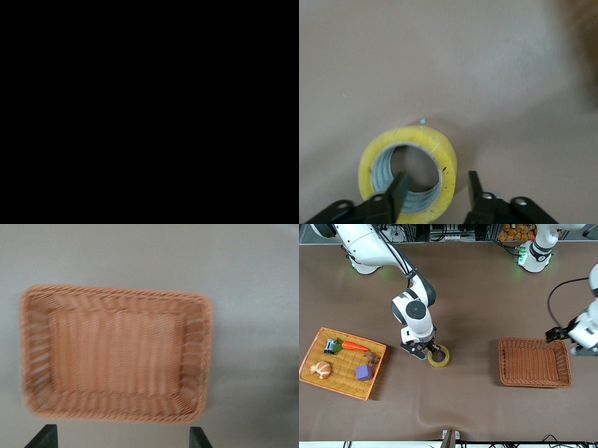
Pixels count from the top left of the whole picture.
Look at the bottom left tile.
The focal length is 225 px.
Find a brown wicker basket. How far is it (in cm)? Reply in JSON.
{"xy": [116, 354], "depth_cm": 46.7}
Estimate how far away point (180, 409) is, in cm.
44.9
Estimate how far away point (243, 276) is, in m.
0.460
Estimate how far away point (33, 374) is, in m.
0.423
